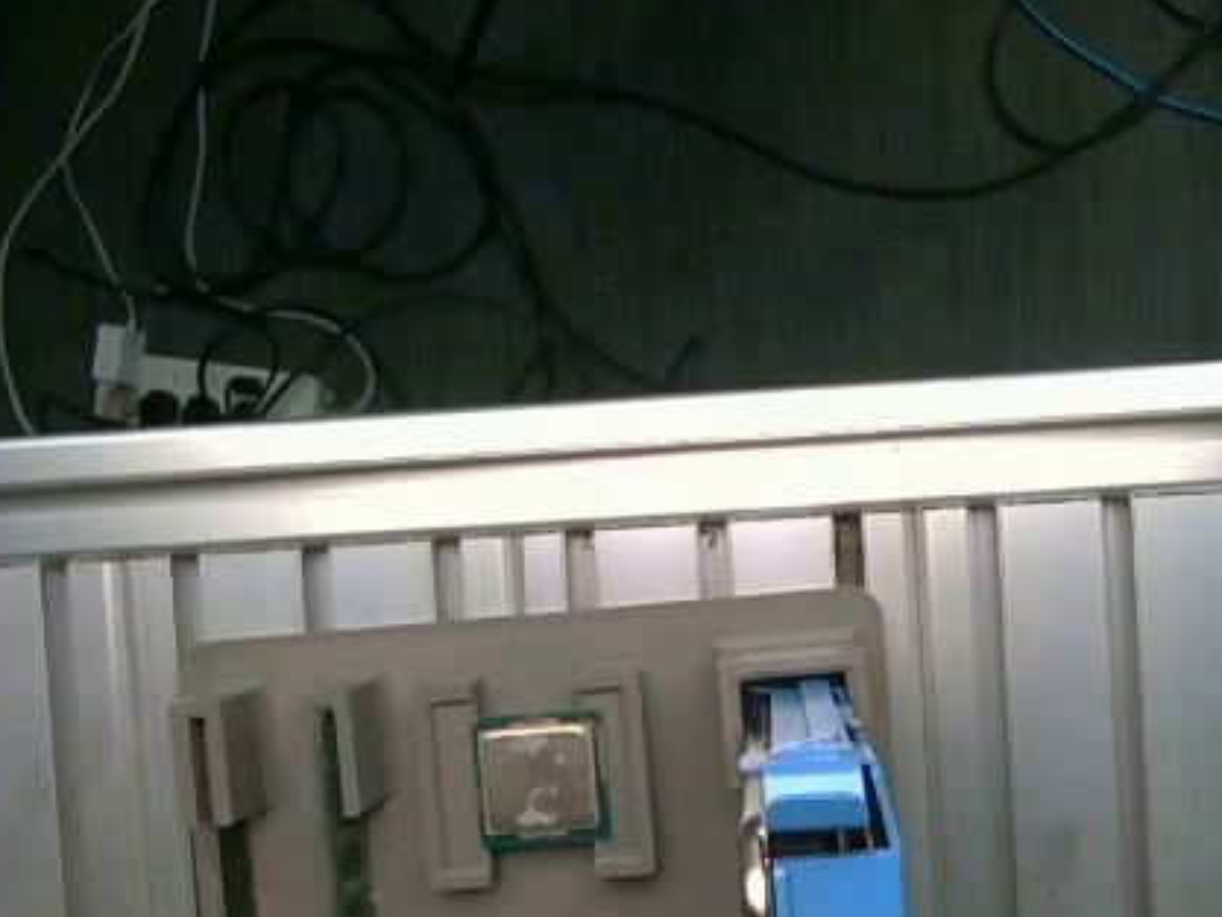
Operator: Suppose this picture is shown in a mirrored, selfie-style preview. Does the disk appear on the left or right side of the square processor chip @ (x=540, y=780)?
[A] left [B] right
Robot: A
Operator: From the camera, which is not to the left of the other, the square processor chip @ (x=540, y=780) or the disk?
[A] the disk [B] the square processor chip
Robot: A
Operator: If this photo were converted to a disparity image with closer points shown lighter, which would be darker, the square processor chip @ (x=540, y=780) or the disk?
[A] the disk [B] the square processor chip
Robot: B
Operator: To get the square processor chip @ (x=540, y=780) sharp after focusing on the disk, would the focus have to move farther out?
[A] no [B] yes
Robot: B
